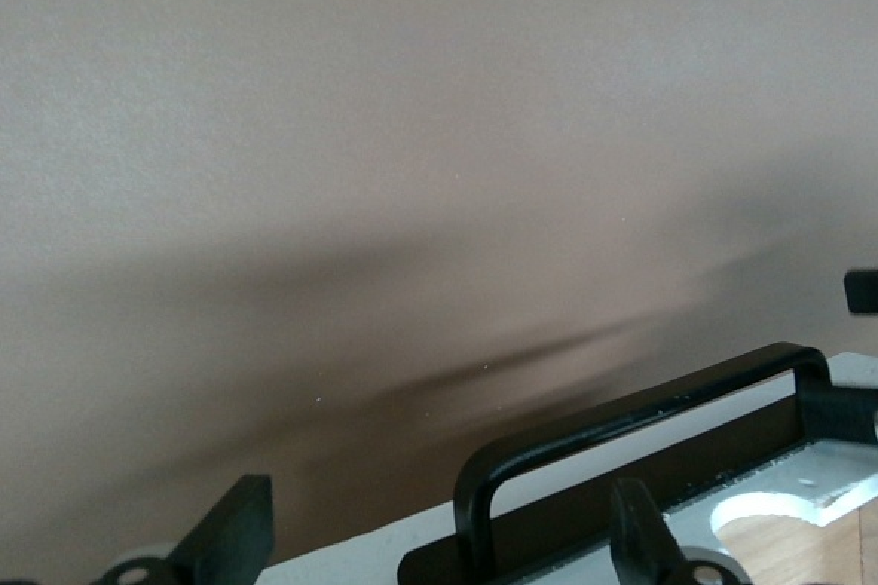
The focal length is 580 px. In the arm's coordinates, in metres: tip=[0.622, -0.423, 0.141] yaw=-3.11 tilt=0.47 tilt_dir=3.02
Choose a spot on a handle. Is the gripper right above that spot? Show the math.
Handle: pixel (513, 455)
Going straight down, the gripper lands at: (330, 354)
Offset right in the image: about 0.032 m
Offset up in the image: about -0.003 m
Image right, in the arm's axes = (cos(yaw), sin(yaw)) = (cos(-3.11), sin(-3.11)) = (-1.000, -0.032)
Image up, in the arm's axes = (-sin(yaw), cos(yaw)) = (0.032, -1.000)
Move = offset right * image right + offset up * image up = 0.032 * (-1.000, -0.032) + (-0.003) * (0.032, -1.000) = (-0.032, 0.002) m
New position = tip + move = (0.622, -0.423) + (-0.032, 0.002) = (0.590, -0.421) m
Distance to move = sqrt((-0.032)^2 + 0.002^2) = 0.032 m
Lined up (within 0.02 m)? 0.032 >= 0.02, so no
